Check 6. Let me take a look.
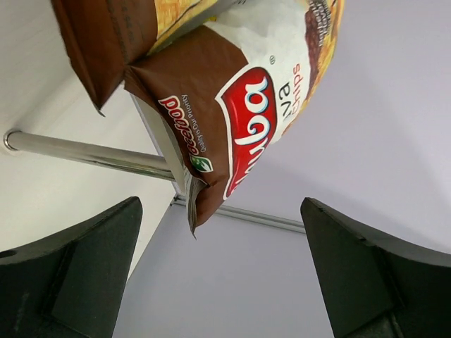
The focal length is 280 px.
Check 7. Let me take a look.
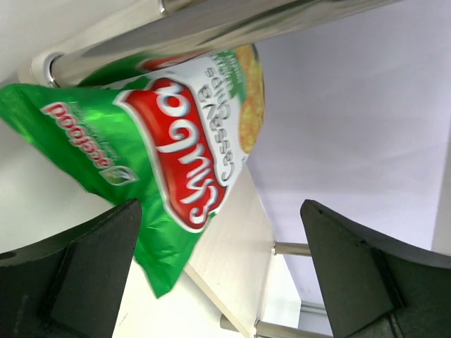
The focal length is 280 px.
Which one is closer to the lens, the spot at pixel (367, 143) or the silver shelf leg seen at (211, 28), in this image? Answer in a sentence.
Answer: The silver shelf leg seen at (211, 28) is nearer the lens.
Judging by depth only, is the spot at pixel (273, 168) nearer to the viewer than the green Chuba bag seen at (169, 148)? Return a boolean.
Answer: False
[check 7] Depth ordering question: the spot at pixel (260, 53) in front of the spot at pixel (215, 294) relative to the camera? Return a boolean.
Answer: False
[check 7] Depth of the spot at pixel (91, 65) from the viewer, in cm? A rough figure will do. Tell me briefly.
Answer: Somewhere near 17 centimeters.
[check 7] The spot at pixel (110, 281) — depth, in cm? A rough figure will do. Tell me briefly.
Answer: The spot at pixel (110, 281) sits about 11 centimeters away.
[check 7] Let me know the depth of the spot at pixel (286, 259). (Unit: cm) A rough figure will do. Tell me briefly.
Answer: That's 85 centimeters.
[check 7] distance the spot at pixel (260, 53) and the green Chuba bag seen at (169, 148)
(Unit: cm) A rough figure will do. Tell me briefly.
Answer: Straight line: 34 centimeters.
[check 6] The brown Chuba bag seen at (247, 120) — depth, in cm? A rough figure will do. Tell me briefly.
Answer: That's 18 centimeters.
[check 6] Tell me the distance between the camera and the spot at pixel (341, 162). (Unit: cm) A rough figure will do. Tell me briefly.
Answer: 64 centimeters from the camera.
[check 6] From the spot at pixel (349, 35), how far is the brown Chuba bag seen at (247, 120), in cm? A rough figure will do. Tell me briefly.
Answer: roughly 35 centimeters
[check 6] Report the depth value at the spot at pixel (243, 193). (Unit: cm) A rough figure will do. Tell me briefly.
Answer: It's roughly 87 centimeters from the lens.
